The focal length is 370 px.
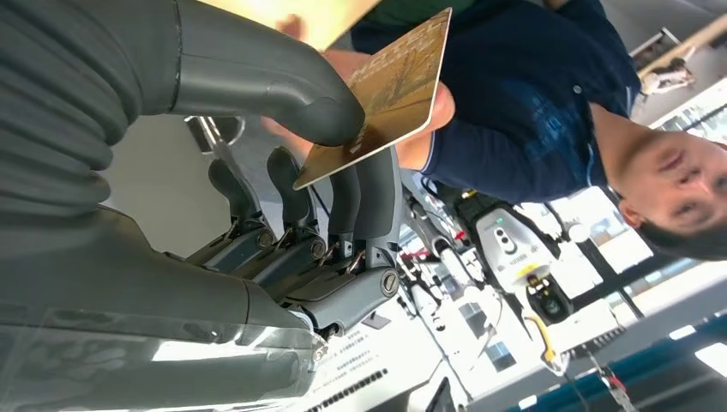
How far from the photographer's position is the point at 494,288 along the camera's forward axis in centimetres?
160.4

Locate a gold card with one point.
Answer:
[390, 90]
